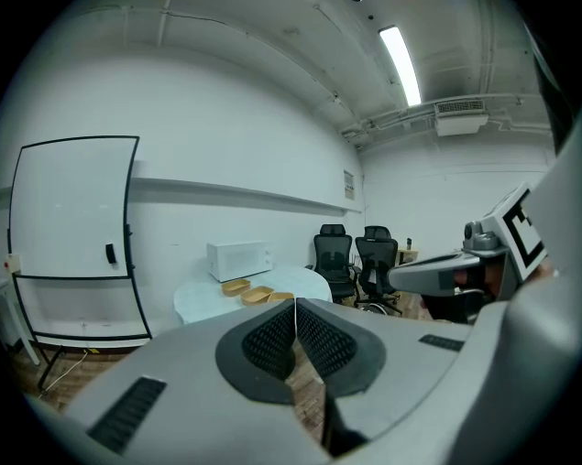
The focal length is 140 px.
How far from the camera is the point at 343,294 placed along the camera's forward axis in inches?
51.44

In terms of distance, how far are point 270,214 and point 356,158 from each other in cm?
270.4

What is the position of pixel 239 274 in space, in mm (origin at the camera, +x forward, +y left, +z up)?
(938, 367, -300)

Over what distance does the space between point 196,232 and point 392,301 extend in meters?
2.56

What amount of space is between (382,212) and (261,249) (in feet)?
9.51

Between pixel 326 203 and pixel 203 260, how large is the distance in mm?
1774

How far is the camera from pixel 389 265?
1.29m

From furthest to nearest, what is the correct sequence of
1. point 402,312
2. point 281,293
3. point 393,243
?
point 402,312 > point 393,243 > point 281,293

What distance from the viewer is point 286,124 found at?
1512mm

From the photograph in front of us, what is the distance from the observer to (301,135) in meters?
1.70

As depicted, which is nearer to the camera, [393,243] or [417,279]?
[417,279]

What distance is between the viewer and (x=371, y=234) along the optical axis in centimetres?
145.5

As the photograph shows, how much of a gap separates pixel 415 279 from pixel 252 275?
1.05m

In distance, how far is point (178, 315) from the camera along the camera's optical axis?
0.47 m

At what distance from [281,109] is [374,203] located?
105.75 inches

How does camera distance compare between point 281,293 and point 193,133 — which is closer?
point 281,293

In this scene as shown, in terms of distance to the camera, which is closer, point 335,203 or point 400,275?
point 400,275

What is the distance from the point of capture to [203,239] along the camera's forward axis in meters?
1.11

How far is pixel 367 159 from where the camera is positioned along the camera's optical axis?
2.93 meters

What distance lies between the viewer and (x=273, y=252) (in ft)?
5.24

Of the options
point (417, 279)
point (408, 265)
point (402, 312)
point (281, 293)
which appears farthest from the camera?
point (402, 312)

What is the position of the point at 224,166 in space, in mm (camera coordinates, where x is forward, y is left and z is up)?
(1061, 578, 574)

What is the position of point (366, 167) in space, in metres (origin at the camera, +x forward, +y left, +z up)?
(2.984, -1.852, 1.596)
